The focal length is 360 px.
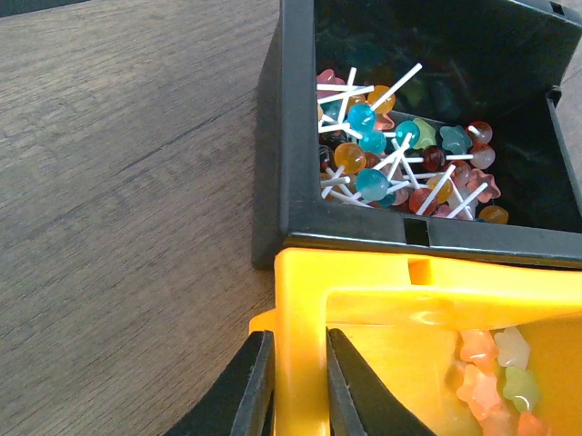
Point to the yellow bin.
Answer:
[382, 318]

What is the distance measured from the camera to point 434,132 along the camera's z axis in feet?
0.66

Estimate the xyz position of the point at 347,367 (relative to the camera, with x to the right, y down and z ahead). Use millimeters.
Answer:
(10, 28, 69)

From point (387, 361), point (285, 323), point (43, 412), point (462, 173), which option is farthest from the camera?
point (462, 173)

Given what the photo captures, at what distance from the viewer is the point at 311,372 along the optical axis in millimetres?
81

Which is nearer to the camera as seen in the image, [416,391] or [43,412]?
[43,412]

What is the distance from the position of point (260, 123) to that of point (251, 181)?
0.03 meters

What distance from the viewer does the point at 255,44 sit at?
0.19m

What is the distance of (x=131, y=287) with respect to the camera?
0.14 meters

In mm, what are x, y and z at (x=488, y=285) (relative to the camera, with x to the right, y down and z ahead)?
(55, 18, 100)

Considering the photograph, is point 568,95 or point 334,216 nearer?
point 334,216

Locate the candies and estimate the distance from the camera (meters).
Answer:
[400, 163], 0.187 meters

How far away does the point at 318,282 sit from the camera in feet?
0.29

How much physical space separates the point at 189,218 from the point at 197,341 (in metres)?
0.05

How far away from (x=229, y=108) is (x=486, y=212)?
14.3cm

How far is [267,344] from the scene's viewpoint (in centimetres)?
8.1

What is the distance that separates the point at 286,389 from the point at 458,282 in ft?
0.18

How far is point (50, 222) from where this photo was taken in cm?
13.3

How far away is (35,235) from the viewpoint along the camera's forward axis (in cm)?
13.0
